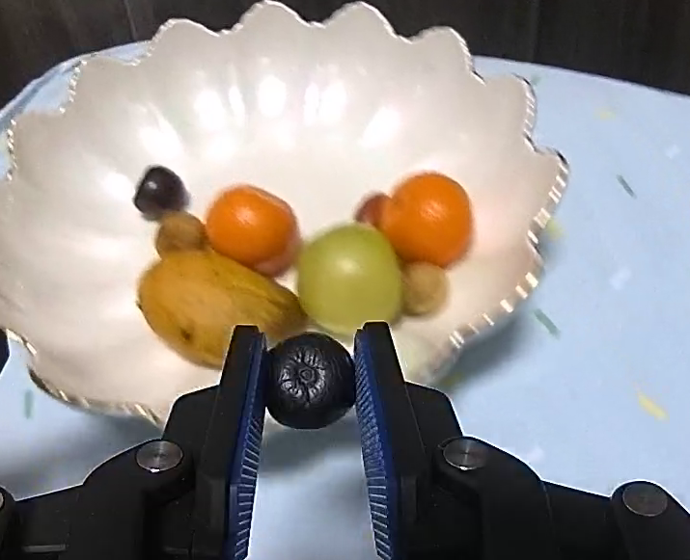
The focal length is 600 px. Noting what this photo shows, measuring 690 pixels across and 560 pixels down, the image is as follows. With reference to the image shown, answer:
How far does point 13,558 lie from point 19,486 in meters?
0.204

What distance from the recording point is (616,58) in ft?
1.658

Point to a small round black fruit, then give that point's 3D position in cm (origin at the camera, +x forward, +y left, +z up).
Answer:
(308, 381), at (11.7, 0.7, -2.0)

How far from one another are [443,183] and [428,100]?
0.083m

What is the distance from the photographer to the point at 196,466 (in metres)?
0.084

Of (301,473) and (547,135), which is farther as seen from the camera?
(547,135)

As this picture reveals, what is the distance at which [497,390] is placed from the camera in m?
0.254

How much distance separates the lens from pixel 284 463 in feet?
0.791

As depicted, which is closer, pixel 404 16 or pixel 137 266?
pixel 137 266

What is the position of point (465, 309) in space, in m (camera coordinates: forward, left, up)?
(0.245, -0.050, -0.013)

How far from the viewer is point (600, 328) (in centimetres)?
26.8

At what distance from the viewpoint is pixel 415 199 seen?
268 millimetres

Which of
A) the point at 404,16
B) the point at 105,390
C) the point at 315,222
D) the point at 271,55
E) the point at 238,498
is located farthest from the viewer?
the point at 404,16

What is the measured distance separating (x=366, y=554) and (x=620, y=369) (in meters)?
0.138

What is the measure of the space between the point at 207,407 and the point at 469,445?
44mm

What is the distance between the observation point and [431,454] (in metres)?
0.086

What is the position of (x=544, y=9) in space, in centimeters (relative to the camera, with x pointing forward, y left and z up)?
(59.4, -23.1, 29.7)

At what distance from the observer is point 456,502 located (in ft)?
0.260
